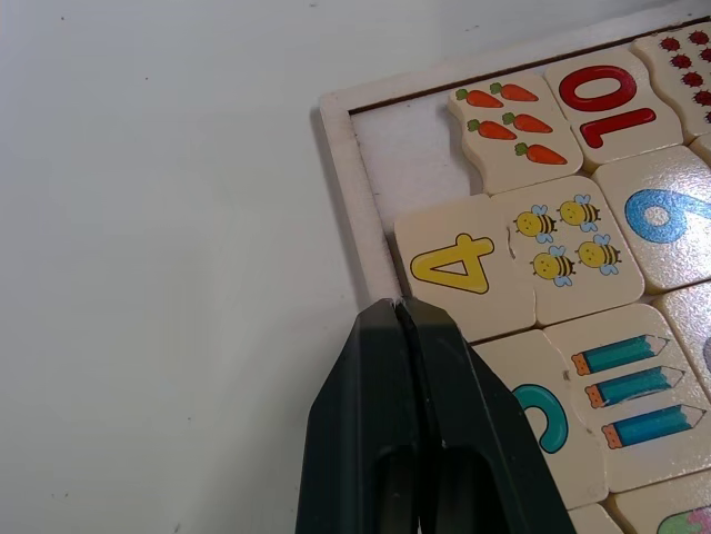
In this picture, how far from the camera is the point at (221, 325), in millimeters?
approx. 112 mm
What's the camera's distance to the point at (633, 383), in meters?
approx. 0.094 m
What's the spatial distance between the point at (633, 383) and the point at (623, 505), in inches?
approx. 1.0 in
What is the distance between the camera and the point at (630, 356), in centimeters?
approx. 9.6 cm
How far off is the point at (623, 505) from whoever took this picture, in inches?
approx. 3.4 in
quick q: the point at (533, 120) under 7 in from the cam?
yes
